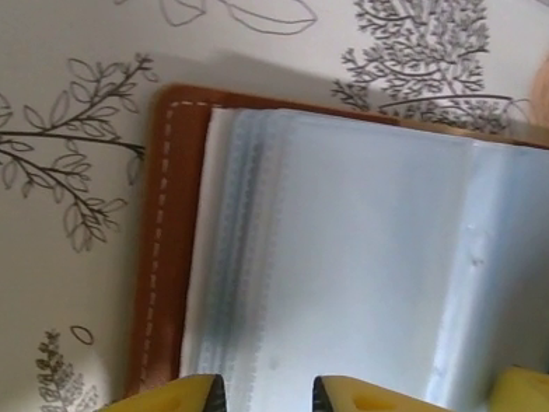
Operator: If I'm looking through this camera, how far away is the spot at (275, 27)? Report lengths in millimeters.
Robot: 107mm.
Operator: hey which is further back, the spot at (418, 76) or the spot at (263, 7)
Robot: The spot at (418, 76).
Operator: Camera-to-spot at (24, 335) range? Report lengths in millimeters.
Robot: 92mm.
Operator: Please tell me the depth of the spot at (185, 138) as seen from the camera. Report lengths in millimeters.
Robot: 98mm.
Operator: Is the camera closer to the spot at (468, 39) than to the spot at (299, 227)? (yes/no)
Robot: No.
